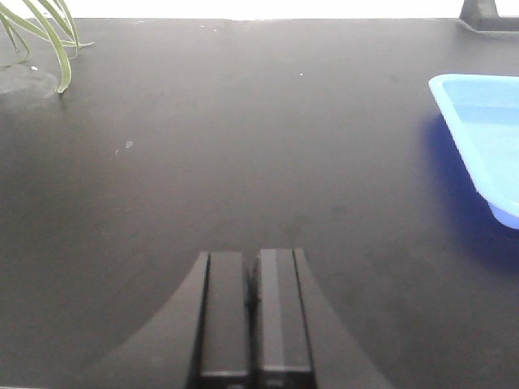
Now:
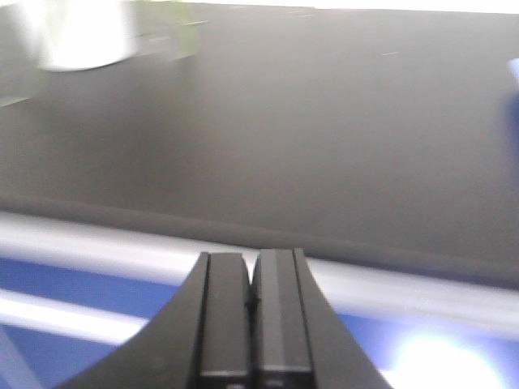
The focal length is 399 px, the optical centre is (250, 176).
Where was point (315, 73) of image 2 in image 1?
[197, 114]
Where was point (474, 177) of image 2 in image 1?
[377, 259]
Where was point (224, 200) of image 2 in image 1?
[34, 350]
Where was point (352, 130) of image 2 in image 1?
[233, 196]
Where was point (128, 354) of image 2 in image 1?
on the gripper
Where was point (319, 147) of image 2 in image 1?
[189, 231]
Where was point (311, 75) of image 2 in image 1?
[193, 118]
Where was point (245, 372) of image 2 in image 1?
on the gripper
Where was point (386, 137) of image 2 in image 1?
[273, 204]
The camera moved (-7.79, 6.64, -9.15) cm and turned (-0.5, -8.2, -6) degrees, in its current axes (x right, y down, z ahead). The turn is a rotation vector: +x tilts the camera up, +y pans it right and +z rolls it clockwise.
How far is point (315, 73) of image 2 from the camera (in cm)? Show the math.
In image 1: (197, 114)
Lens distortion: small
With the camera's turn undone = (197, 114) rotated by (0.5, 8.2, 6) degrees = (261, 109)
Parallax in x = 261 − 315 = -54 px
Pixels from centre = 261 − 250 = 11 px
Depth = (focal length × move right − pixels from centre × move ahead) ÷ parallax = (399 × (-7.79) − 11 × (-9.15)) ÷ (-54) = (-3108.21 − (-100.65)) ÷ (-54) = -3007.56 ÷ (-54) = 55.7 cm
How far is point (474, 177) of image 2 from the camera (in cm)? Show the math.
In image 1: (377, 259)
Lens distortion: small
With the camera's turn undone = (377, 259) rotated by (0.5, 8.2, 6) degrees = (433, 277)
Parallax in y = 277 − 177 = 100 px
Pixels from centre = 277 − 176 = 101 px
Depth = (focal length × move down − pixels from centre × move ahead) ÷ parallax = (399 × 6.64 − 101 × (-9.15)) ÷ 100 = (2649.36 − (-924.15)) ÷ 100 = 3573.51 ÷ 100 = 35.7 cm
